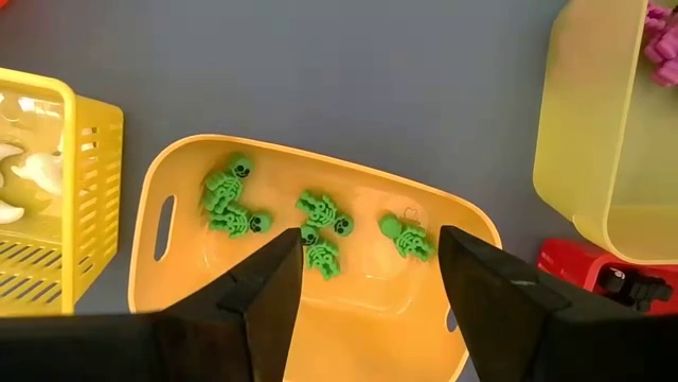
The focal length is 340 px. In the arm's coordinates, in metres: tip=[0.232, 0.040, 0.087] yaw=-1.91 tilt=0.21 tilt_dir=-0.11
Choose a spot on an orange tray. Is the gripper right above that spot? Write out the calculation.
Orange tray: pixel (170, 169)
Going straight down, the gripper lands at: (364, 198)
Offset right in the picture ≈ -0.085 m
Offset up in the picture ≈ 0.021 m
Picture right, in the arm's axes = (cos(yaw), sin(yaw)) = (cos(-1.91), sin(-1.91)) = (-0.333, -0.943)
Picture up, in the arm's axes = (-sin(yaw), cos(yaw)) = (0.943, -0.333)
Move = offset right × picture right + offset up × picture up = -0.085 × (-0.333, -0.943) + 0.021 × (0.943, -0.333) = (0.048, 0.073) m
Target = tip + move = (0.232, 0.040) + (0.048, 0.073) = (0.280, 0.113) m
Distance to move = √(0.048² + 0.073²) = 0.087 m
Lined up (within 0.02 m)? 0.087 ≥ 0.02, so no
